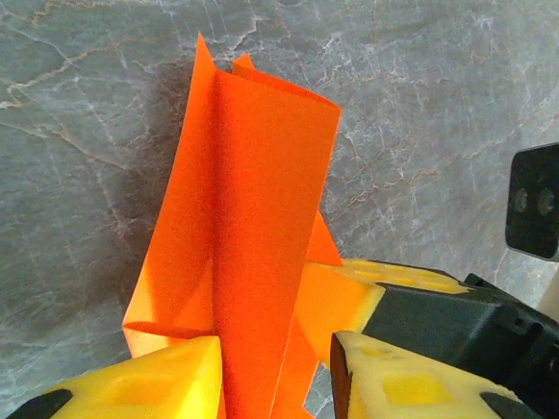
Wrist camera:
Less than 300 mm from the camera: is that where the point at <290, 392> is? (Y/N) Y.
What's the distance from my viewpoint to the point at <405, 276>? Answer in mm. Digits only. 146
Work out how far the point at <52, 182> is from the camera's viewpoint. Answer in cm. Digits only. 11
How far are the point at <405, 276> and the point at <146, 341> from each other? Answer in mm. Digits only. 96
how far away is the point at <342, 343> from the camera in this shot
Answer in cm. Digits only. 8
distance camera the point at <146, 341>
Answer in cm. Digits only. 12
